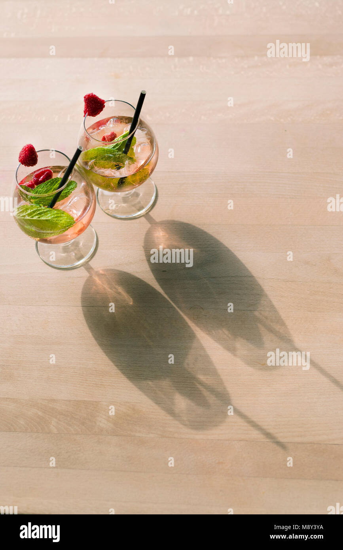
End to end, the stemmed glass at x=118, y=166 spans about 0.141 m.
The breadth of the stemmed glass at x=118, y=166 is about 0.094 m.
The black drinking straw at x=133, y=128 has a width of 0.005 m.
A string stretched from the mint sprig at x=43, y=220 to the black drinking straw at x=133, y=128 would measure 0.145 m.
